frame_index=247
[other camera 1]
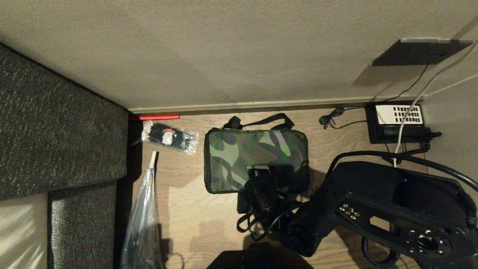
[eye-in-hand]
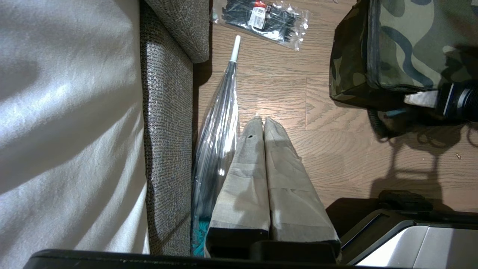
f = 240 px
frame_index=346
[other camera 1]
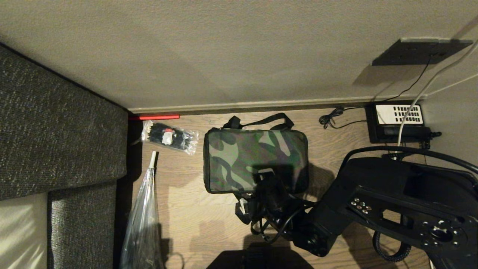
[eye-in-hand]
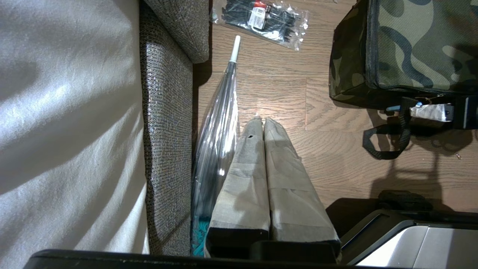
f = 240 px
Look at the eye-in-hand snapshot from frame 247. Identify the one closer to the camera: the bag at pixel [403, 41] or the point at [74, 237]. the point at [74, 237]
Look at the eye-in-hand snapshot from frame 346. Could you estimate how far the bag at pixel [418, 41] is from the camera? approx. 41.8 cm
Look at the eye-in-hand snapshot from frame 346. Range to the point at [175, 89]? approx. 36.2 cm
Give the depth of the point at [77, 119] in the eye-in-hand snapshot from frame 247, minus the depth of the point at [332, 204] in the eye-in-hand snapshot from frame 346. -42.9 cm
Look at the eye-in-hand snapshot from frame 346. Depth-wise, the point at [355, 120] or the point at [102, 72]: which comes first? the point at [102, 72]
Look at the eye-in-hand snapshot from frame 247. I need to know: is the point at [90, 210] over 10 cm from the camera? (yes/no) yes
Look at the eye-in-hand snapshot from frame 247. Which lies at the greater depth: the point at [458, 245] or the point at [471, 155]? the point at [471, 155]
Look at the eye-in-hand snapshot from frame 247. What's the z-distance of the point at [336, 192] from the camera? approx. 59.3 cm
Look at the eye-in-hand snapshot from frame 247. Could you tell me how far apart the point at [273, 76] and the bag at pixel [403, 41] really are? approx. 27.3 cm
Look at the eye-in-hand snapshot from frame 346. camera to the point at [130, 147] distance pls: approx. 23.9 cm
